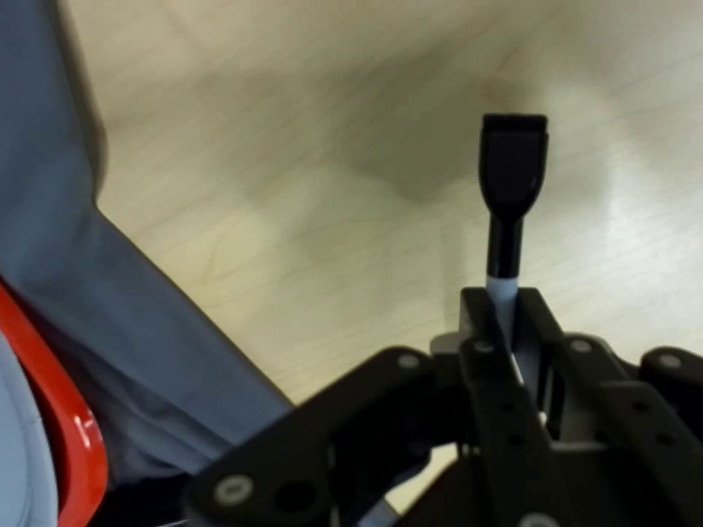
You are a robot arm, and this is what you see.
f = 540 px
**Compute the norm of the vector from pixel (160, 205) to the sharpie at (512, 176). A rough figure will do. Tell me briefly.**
Around 19 cm.

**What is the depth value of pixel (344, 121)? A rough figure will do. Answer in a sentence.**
It's 24 cm away.

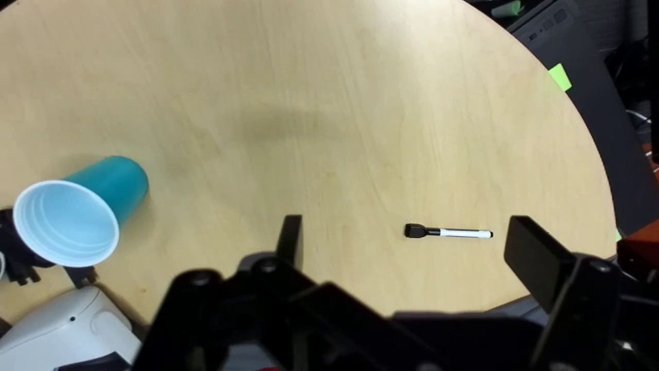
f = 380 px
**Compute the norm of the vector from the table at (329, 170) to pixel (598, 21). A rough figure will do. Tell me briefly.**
Around 116 cm.

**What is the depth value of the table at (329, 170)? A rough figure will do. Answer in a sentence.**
It's 48 cm away.

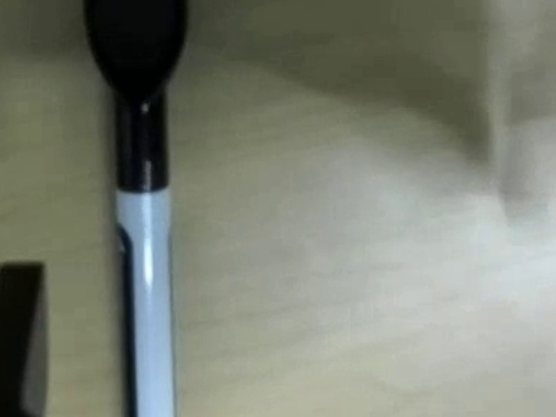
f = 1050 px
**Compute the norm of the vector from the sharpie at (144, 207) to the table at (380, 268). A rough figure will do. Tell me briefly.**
Around 5 cm.

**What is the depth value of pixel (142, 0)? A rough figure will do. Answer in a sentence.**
It's 18 cm away.

